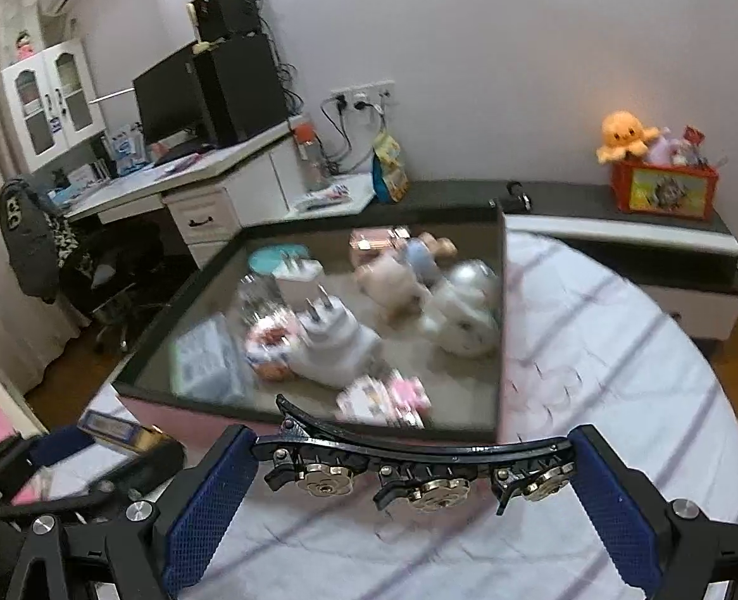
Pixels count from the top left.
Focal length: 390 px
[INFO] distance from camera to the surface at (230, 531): 198mm
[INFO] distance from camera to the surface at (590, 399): 210mm
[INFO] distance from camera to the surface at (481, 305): 244mm
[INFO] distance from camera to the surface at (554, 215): 1008mm
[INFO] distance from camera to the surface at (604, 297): 276mm
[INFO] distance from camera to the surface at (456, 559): 160mm
